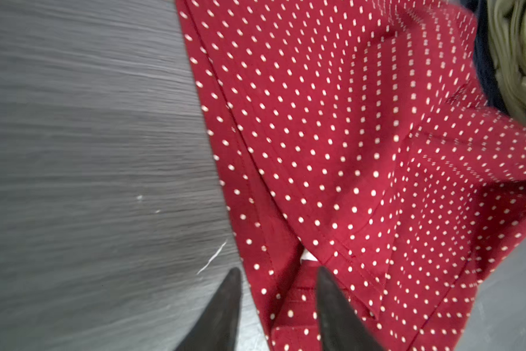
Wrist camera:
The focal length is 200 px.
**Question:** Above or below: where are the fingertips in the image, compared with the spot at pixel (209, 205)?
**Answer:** Below.

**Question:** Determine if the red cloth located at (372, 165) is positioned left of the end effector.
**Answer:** No.

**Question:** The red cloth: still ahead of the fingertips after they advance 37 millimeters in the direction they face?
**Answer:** Yes.

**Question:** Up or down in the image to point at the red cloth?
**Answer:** up

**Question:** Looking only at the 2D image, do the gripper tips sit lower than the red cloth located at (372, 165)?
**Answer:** Yes.

